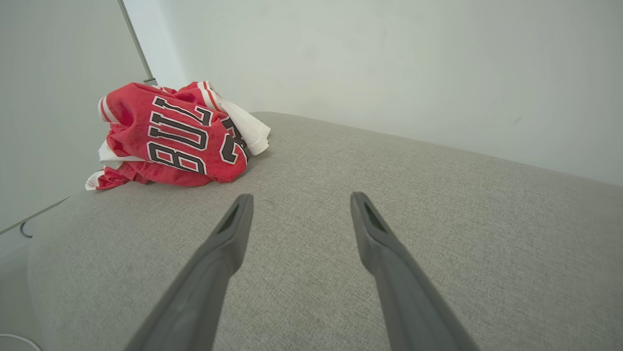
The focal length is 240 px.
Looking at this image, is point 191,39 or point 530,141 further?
point 191,39

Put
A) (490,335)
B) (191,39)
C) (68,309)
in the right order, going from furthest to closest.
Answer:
(191,39) > (68,309) > (490,335)

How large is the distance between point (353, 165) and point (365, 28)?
0.37 meters

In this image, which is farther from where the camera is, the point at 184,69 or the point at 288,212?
the point at 184,69

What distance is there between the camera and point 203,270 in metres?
0.07

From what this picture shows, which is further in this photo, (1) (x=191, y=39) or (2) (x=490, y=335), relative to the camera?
(1) (x=191, y=39)

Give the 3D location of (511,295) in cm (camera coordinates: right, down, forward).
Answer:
(13.8, 8.2, 15.8)

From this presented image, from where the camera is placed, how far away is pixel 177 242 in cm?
25.1

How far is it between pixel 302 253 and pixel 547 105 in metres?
0.49

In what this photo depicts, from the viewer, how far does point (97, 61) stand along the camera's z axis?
0.84 metres

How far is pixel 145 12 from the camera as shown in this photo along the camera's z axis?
3.291 feet

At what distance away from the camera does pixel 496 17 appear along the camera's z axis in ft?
1.31

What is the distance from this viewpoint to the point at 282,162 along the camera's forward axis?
0.35m

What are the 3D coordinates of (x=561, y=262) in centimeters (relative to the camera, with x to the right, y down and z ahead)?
(18.9, 6.6, 17.1)

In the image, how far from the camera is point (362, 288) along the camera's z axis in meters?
0.18

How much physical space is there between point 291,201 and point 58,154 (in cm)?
100.3

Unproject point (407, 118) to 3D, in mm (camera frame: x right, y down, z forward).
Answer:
(220, -130, 568)

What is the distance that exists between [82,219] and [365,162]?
1.295ft

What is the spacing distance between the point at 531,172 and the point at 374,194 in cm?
18.9

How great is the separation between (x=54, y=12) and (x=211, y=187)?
93.8 cm

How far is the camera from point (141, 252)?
24.9 centimetres

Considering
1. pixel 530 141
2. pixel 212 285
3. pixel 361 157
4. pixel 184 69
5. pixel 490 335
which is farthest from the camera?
pixel 184 69

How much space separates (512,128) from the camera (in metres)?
0.45
